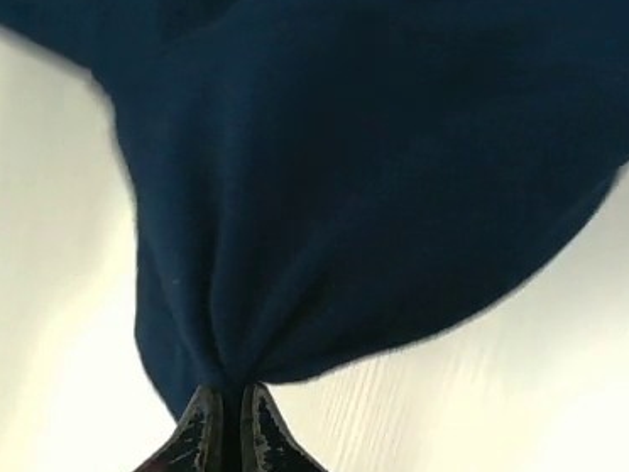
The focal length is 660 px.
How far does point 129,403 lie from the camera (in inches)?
16.27

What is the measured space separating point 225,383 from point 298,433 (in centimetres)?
25.0

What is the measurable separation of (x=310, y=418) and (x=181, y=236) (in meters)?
0.232

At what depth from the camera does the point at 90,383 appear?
1.386 ft

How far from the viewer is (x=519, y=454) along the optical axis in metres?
0.347

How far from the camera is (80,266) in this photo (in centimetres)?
43.2

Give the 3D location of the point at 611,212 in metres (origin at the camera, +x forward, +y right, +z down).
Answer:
(0.347, 0.147, -0.011)

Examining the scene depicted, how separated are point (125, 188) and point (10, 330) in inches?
5.25

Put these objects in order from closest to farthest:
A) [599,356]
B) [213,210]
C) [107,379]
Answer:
[213,210]
[599,356]
[107,379]

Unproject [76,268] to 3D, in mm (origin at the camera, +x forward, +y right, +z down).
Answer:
(432, -159, 21)

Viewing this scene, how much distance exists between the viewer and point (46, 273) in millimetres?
439

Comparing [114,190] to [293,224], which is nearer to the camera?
[293,224]

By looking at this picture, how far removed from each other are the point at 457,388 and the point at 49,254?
27.9cm

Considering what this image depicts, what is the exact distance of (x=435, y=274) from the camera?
20.4 centimetres

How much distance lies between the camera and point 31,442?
432mm

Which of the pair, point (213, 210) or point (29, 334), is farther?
point (29, 334)

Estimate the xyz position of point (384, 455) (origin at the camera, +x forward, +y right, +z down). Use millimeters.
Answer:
(366, 39, 123)

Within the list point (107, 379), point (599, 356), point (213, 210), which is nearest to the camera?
point (213, 210)

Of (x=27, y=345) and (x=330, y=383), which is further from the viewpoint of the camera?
(x=27, y=345)

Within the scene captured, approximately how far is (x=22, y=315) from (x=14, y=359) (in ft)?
0.105

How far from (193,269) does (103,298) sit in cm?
27.8

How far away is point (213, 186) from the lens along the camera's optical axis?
7.14 inches

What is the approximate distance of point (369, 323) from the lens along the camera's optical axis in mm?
189
